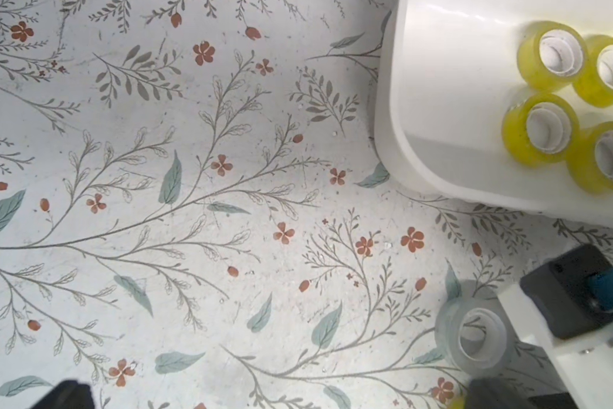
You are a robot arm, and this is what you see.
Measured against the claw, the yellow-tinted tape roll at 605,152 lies right.
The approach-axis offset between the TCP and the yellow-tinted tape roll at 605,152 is 21.5 centimetres.
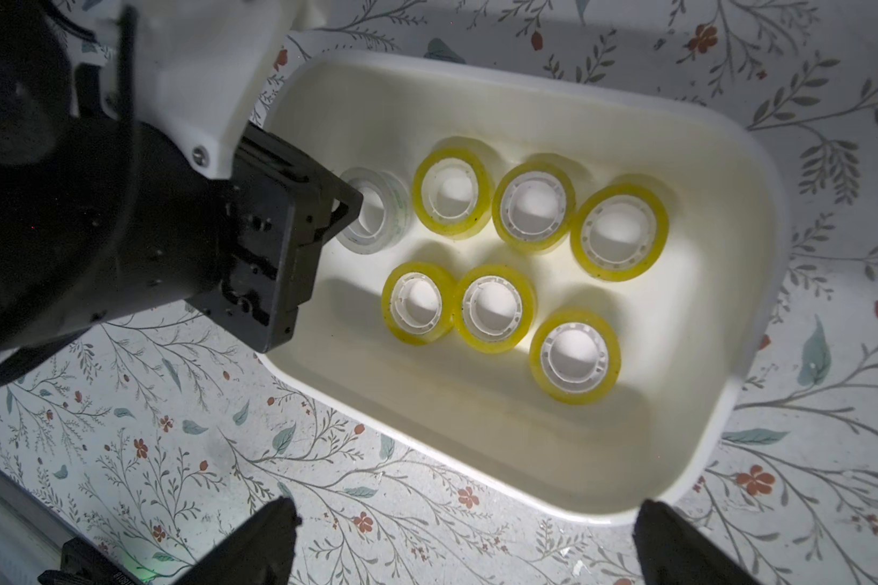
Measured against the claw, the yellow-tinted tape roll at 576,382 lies right.
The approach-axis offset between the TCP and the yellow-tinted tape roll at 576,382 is 10.4 centimetres.
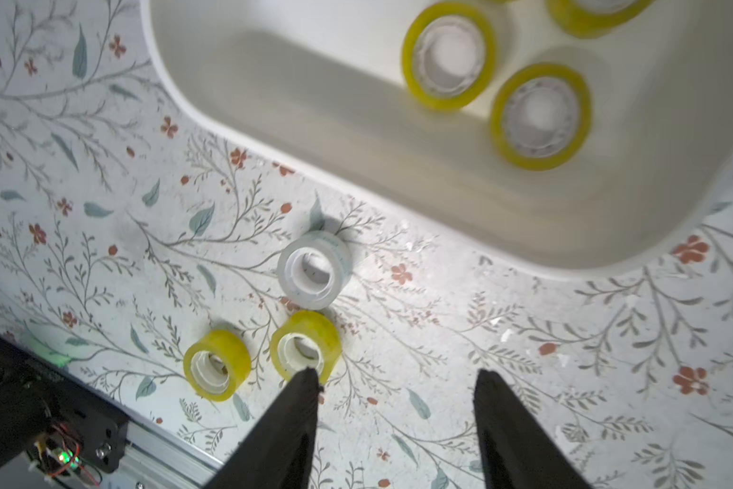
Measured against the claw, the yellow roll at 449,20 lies right.
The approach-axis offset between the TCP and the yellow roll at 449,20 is 11.9 centimetres.
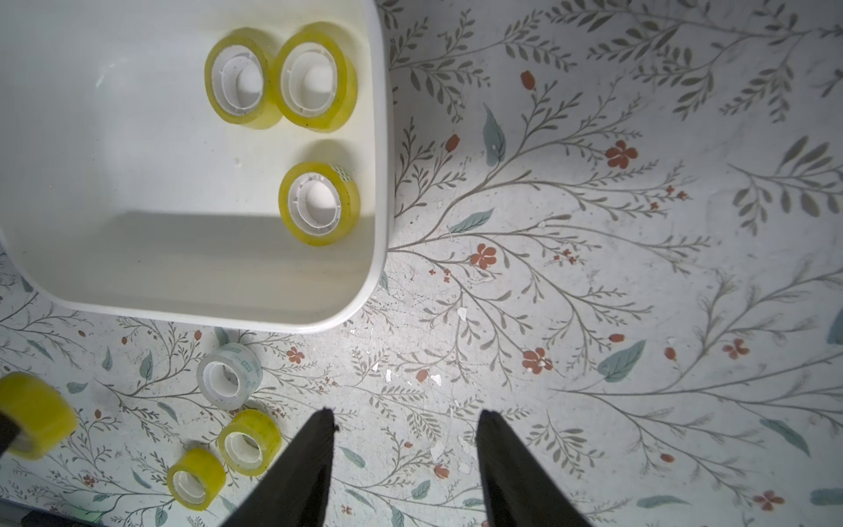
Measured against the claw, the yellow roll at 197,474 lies left.
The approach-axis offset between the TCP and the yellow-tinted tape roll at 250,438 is 9.8 centimetres.
